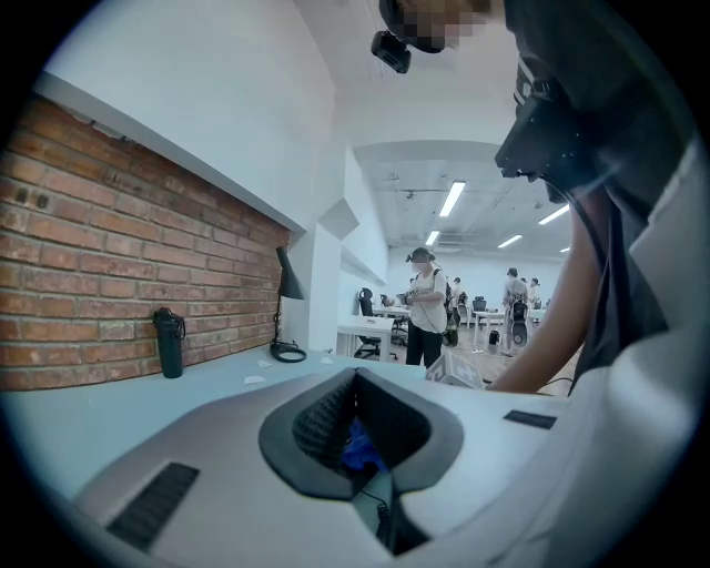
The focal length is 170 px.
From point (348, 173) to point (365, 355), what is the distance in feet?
8.554

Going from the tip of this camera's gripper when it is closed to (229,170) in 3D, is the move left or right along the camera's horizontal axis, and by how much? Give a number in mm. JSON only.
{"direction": "left", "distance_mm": 440}

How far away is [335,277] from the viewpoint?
122.7cm

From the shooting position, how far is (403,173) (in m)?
2.453

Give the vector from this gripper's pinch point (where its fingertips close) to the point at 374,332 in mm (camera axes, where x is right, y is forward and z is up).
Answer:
(163, 1397, -395)

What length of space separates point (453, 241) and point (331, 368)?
16.784 feet

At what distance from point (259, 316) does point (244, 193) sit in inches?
22.84

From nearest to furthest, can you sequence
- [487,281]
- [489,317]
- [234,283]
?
1. [234,283]
2. [489,317]
3. [487,281]

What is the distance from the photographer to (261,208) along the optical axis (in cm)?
65.8

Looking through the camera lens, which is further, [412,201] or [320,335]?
[412,201]

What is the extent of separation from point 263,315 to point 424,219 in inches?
168.10

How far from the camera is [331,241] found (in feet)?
3.740

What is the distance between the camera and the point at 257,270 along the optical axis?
770mm

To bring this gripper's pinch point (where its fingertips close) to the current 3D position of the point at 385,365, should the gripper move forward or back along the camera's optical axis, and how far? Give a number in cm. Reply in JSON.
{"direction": "forward", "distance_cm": 59.3}

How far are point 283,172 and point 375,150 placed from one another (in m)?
0.792

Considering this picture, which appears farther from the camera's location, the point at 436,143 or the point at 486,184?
the point at 486,184

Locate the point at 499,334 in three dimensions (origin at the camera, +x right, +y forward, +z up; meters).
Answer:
(3.370, 3.126, -1.188)

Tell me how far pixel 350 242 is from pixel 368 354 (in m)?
1.957

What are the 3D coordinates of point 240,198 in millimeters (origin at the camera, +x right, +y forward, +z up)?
(-473, 562, 352)

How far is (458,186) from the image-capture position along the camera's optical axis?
2261 mm

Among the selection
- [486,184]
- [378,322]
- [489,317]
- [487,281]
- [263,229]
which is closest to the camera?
[263,229]

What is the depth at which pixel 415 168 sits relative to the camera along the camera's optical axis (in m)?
2.286

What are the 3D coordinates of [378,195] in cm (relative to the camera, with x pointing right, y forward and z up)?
(46.7, 315.8, 179.6)

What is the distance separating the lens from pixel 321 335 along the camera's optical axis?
1036 mm

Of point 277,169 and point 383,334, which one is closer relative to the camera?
point 277,169

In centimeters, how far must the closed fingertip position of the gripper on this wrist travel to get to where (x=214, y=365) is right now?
70.0

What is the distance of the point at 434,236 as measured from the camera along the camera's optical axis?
4374mm
